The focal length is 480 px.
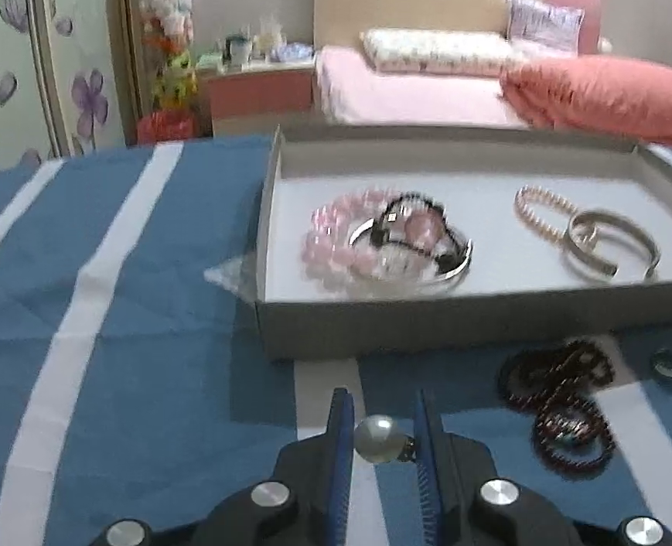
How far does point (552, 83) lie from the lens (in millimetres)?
1199

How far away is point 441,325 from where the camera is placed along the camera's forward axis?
0.649 ft

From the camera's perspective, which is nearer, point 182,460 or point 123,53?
point 182,460

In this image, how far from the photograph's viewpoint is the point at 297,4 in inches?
76.52

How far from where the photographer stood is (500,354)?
0.206 meters

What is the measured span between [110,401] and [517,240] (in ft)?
0.806

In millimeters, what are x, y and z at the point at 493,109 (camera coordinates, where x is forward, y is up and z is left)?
(1422, 537, -502)

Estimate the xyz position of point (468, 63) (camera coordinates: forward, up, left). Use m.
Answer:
(1.708, 0.837, -0.508)

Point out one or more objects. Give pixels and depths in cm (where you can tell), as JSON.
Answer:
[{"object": "ring", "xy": [670, 363]}, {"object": "silver cuff", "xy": [611, 247]}, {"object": "grey tray", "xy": [503, 329], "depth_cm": 20.2}]

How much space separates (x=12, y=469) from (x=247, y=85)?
1.903 metres

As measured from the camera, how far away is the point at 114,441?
0.564ft

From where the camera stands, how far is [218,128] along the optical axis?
1.937 m

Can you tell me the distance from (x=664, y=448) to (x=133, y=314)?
0.263m

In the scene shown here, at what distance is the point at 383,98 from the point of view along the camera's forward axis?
58.12 inches

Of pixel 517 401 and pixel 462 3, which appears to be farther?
pixel 462 3

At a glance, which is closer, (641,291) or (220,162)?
(641,291)

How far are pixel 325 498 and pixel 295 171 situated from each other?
0.301m

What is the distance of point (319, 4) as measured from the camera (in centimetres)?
189.7
